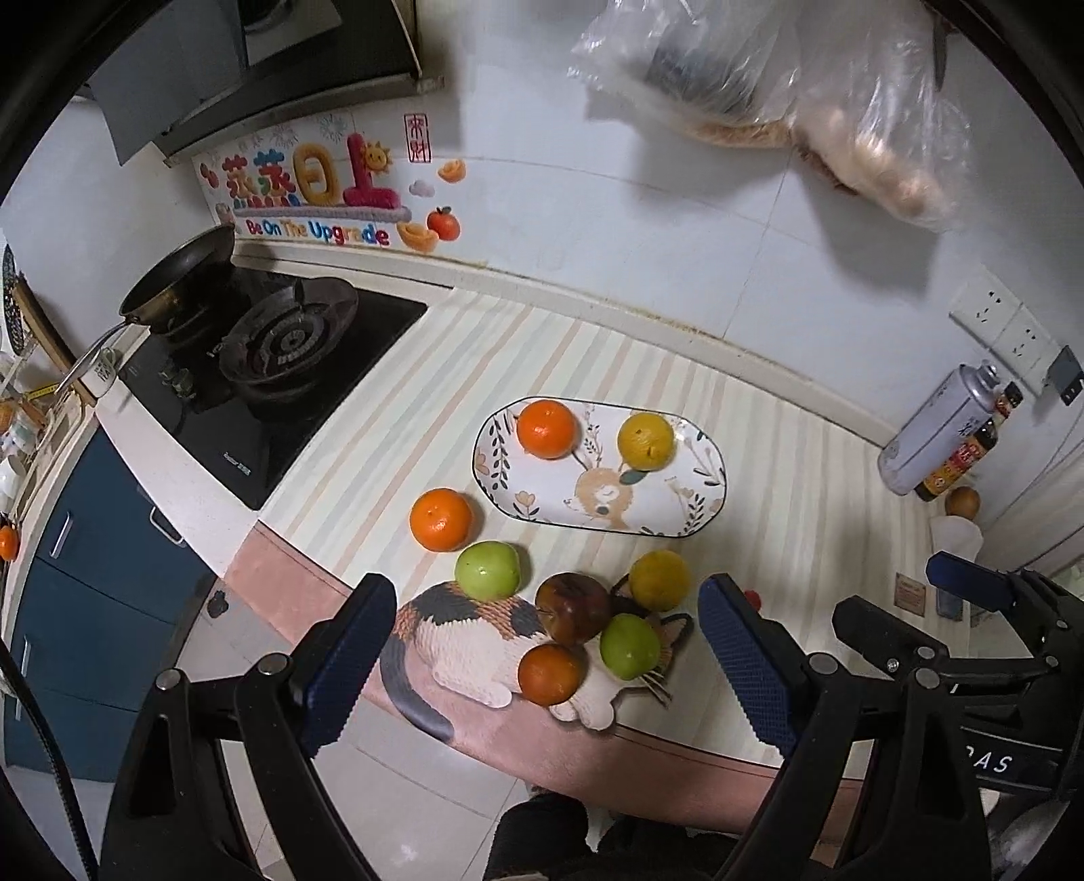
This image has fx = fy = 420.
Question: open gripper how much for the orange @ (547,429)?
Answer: 6.5 cm

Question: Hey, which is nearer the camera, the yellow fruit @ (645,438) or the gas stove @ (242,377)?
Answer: The yellow fruit

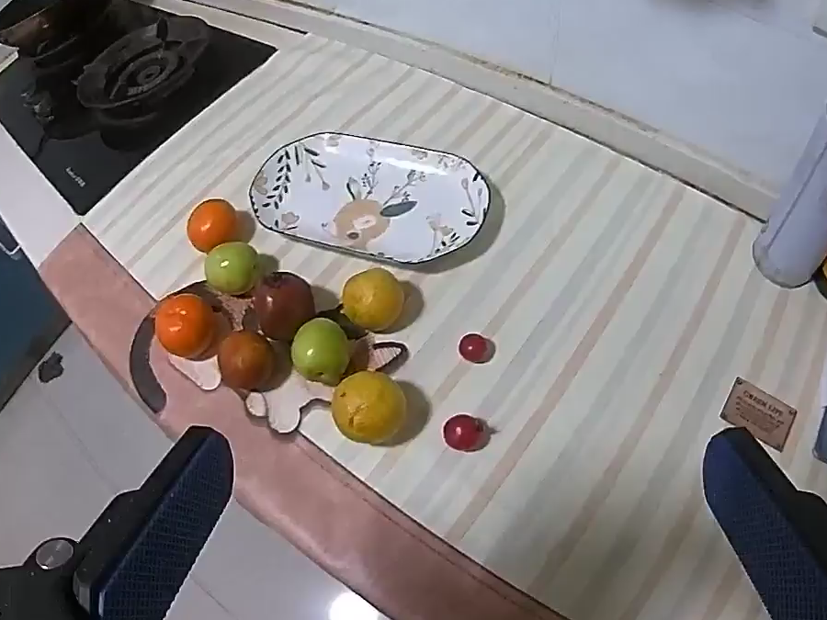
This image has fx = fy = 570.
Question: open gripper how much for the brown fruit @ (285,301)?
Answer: 6.2 cm

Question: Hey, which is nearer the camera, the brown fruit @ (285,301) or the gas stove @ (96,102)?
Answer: The brown fruit

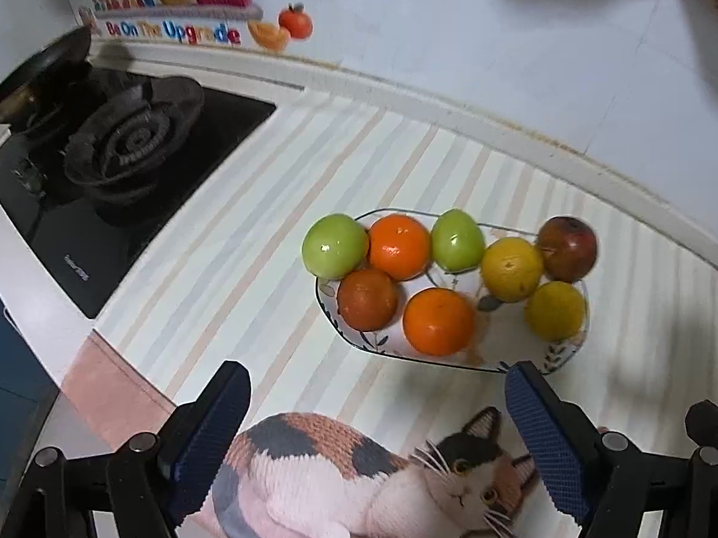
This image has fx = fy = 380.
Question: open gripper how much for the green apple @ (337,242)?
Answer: 5.3 cm

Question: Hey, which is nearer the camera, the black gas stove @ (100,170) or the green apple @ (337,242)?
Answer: The green apple

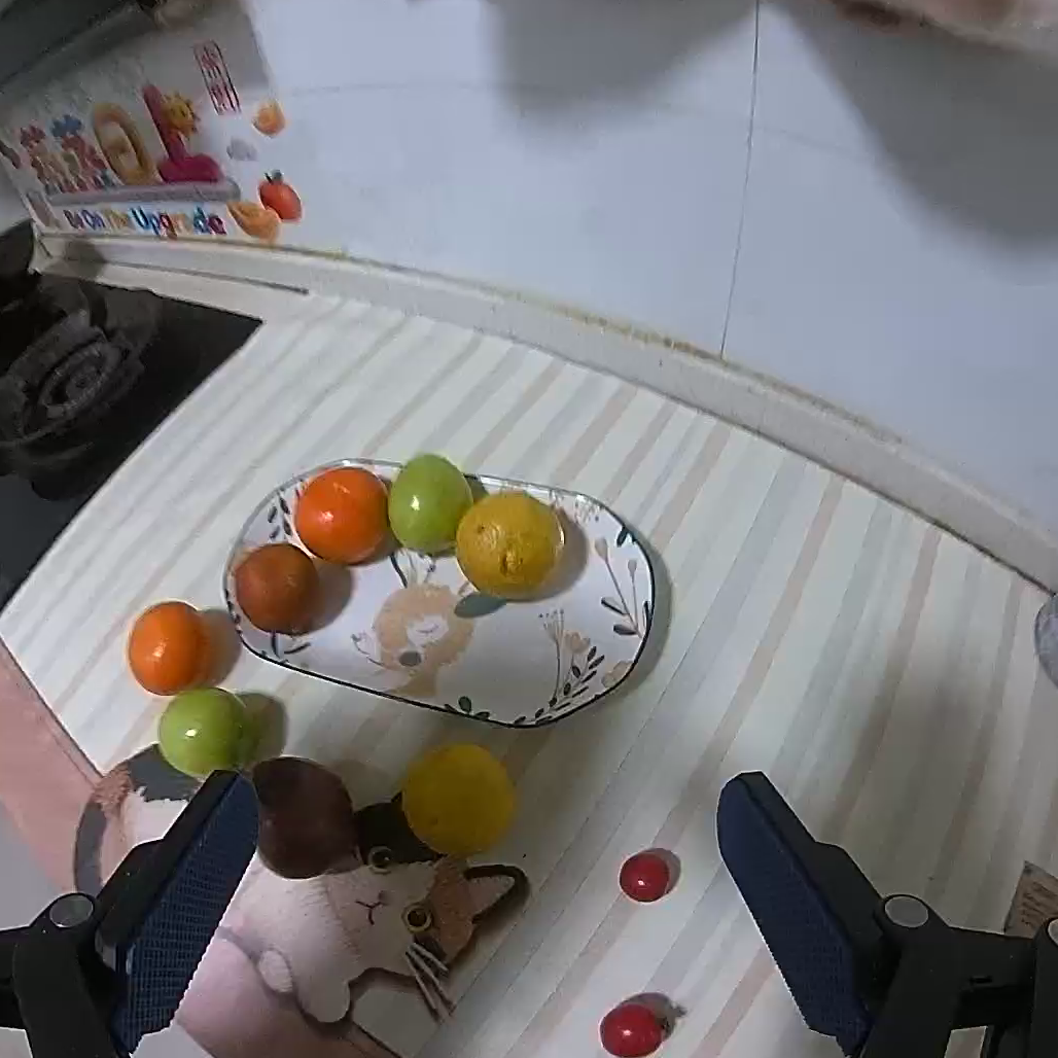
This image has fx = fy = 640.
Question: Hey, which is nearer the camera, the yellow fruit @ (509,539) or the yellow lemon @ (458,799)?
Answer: The yellow lemon

